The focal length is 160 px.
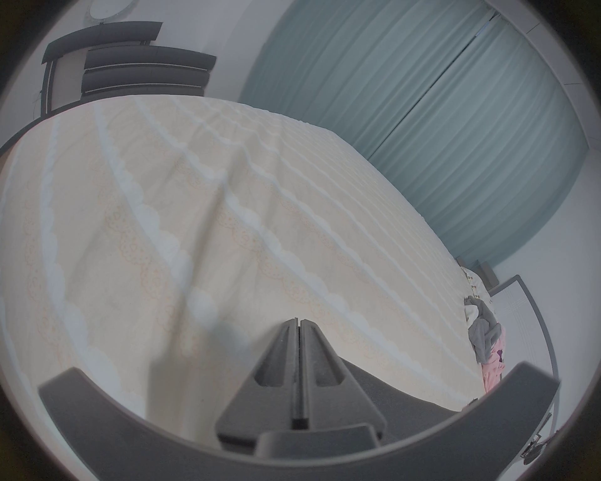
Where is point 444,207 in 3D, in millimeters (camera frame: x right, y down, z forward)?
(1253, -278, 1106)

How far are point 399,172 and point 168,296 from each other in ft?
5.137

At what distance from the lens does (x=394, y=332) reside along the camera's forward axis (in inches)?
6.24

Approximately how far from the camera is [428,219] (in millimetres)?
1215

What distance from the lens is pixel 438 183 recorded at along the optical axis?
41.45 inches

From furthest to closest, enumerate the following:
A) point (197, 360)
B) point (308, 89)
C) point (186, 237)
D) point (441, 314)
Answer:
point (308, 89), point (441, 314), point (186, 237), point (197, 360)

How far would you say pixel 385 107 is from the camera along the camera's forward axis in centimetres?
100.3

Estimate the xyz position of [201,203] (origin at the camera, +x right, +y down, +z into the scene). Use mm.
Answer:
(-83, -31, 124)

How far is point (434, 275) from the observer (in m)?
0.372

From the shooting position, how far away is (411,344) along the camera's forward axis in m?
0.161

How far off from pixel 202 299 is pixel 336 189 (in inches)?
11.42

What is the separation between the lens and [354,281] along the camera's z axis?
0.565 feet

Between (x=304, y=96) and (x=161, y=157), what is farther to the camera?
(x=304, y=96)

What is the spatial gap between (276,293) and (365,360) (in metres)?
0.101

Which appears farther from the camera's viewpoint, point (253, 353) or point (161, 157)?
point (161, 157)

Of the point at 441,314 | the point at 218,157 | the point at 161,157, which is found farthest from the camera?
the point at 441,314

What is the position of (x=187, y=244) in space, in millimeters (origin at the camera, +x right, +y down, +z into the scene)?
(-77, 3, 98)

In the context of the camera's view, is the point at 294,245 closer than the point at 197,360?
No

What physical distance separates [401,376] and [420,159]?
1511mm

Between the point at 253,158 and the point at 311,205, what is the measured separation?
0.357 ft

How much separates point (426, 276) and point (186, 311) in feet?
1.471

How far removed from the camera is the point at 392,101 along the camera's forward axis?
3.121 ft

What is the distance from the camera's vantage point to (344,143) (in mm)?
951
